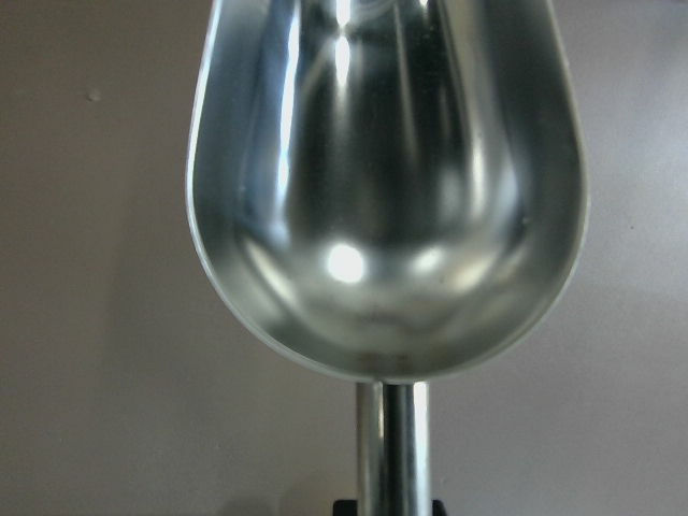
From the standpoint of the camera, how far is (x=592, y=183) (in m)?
0.39

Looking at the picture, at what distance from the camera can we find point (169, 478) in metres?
0.35

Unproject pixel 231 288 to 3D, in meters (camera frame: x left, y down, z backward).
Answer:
(0.024, 0.007, -0.106)

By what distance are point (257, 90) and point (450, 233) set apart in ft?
0.19

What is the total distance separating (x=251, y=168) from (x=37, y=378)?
26.8 cm

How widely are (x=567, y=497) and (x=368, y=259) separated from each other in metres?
0.47

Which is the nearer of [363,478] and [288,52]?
[363,478]

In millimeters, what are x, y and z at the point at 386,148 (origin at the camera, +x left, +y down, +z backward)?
(-10, -26, -120)

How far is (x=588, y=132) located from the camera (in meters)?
0.37

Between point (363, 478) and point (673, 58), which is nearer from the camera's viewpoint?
point (363, 478)

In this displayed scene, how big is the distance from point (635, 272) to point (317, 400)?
291mm

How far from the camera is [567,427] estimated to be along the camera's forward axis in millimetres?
448

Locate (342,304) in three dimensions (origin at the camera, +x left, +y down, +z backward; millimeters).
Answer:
(1, 10, -106)

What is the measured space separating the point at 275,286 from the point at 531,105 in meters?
0.13

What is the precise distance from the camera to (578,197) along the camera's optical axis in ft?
0.72

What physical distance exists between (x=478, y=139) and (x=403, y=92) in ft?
0.08

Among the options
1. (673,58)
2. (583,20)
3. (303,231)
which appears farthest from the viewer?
(673,58)

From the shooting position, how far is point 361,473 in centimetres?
9.0

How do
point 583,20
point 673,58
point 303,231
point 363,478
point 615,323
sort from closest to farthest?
point 363,478 → point 303,231 → point 583,20 → point 673,58 → point 615,323

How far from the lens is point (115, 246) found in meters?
0.30

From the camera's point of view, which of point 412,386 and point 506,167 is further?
point 506,167

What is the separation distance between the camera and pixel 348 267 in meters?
0.11

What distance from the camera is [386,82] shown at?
123 mm
